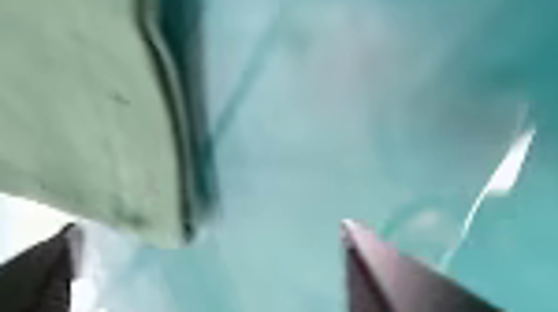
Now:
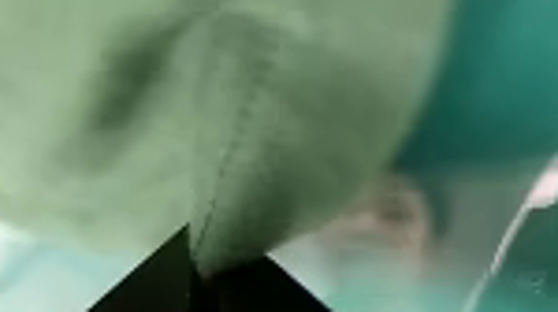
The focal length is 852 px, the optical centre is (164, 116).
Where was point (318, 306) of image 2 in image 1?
on the gripper
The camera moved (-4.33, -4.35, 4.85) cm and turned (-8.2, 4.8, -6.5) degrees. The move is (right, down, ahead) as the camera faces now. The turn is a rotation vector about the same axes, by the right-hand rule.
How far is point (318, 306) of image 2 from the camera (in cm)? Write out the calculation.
Match in image 1: it moves with the camera, so can't triangulate
Depth ≈ 12.6 cm
